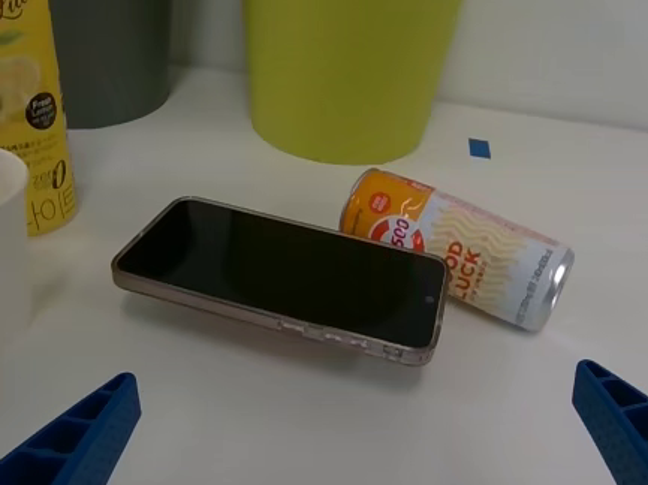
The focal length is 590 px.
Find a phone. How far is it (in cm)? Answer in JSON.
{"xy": [306, 280], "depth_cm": 29.3}
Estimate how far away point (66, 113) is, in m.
0.46
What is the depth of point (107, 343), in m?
0.29
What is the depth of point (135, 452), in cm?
24.5
